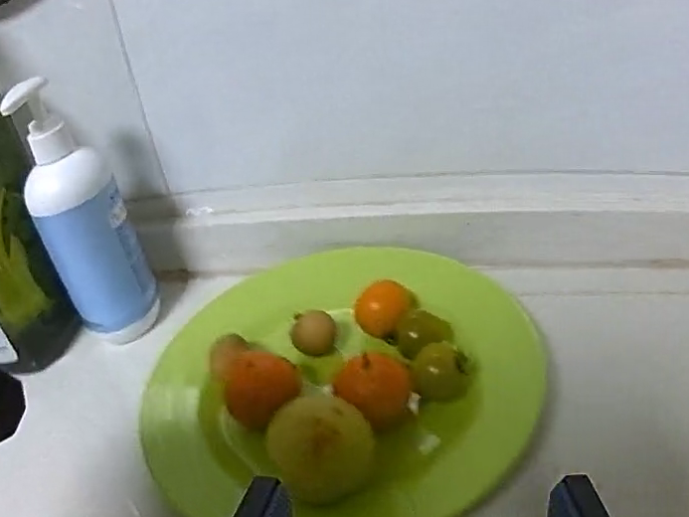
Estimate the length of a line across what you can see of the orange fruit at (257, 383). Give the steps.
True size ≈ 3.9 cm
Opposite edges: (228, 411), (283, 359)
Apparent size = √((283 - 228)² + (411 - 359)²) = 76 px
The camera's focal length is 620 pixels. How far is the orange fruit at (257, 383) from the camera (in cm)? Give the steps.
Depth = focal length · true size / apparent size = 620 · 3.9 / 76 = 31.8 cm
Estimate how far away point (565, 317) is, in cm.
36.9
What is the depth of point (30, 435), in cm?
33.3
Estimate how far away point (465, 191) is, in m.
0.39
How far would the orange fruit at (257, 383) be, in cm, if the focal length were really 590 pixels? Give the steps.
Depth = focal length · true size / apparent size = 590 · 3.9 / 76 = 30.3 cm
